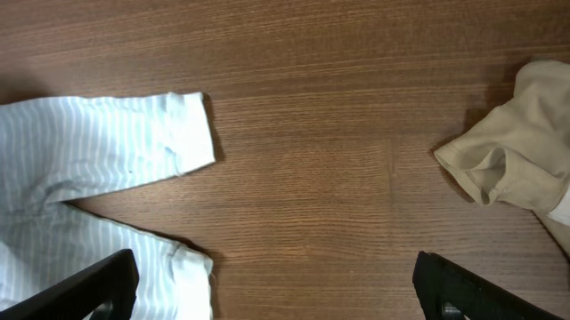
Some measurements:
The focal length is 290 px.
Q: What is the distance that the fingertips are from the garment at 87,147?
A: 27.1 cm
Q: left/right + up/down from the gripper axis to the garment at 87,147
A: left 19.2 cm / down 3.5 cm
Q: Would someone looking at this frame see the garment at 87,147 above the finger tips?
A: yes
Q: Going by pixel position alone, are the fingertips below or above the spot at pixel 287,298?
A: above
